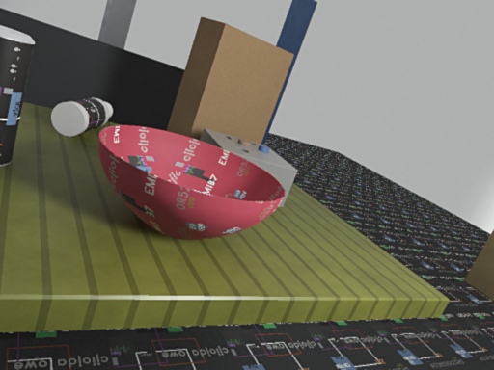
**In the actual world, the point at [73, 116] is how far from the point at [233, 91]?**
~0.267 m.

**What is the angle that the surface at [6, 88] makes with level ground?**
~90 deg.

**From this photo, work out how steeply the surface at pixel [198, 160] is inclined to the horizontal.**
~62 deg.

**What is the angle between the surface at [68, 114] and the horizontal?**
~90 deg.

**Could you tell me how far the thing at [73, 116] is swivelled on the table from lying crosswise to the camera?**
~88 deg.

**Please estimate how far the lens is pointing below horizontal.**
~15 deg.

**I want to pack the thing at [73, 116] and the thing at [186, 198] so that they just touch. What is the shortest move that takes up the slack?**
~0.154 m.

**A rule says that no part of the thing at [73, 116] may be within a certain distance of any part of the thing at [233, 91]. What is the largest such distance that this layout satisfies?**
~0.098 m.

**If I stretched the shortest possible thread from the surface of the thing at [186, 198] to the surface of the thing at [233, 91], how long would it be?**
~0.178 m.

